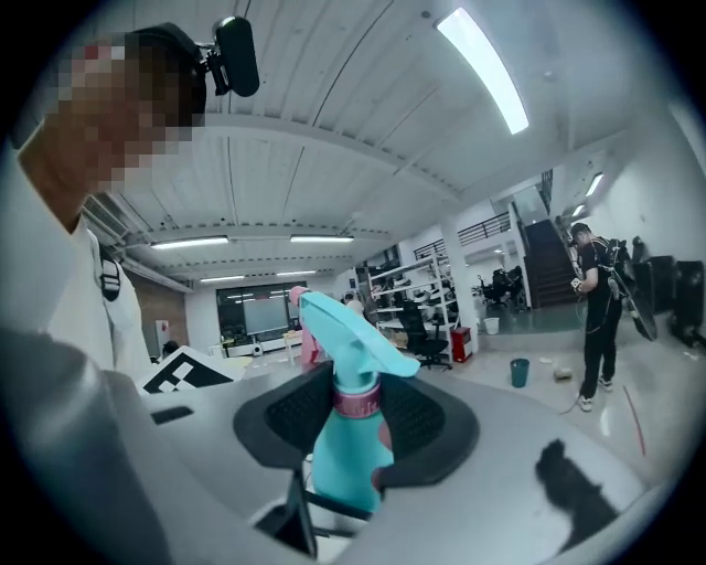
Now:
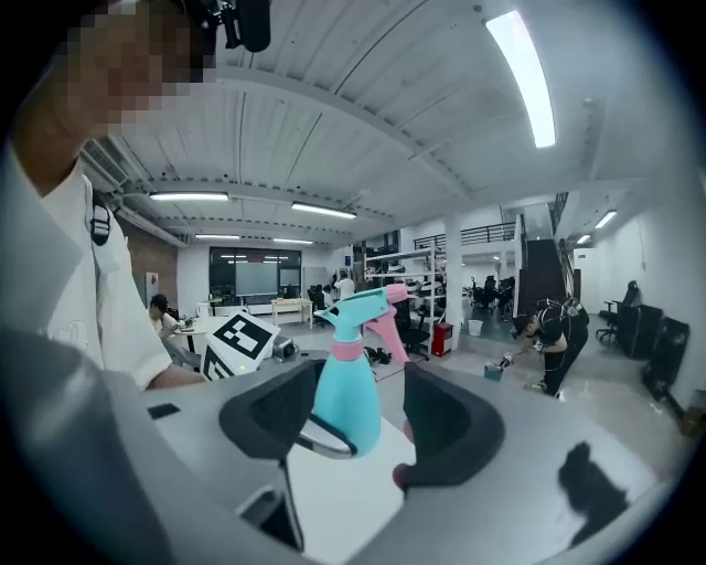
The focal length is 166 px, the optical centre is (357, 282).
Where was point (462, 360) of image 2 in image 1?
[486, 361]
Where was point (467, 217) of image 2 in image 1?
[461, 218]
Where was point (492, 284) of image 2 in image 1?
[500, 277]
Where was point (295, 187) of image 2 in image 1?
[290, 220]
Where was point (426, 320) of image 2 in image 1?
[441, 328]
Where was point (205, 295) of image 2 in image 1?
[217, 337]
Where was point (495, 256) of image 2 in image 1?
[497, 249]
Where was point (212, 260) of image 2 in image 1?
[220, 303]
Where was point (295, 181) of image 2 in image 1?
[289, 215]
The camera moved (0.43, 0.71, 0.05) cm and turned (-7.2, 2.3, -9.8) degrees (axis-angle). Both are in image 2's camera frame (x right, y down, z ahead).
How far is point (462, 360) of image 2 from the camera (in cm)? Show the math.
In image 1: (486, 361)
Lens distortion: too large to triangulate
Depth by eye ≈ 239.6 cm
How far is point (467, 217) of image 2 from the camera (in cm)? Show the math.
In image 1: (461, 218)
Lens distortion: too large to triangulate
Depth by eye ≈ 768.3 cm
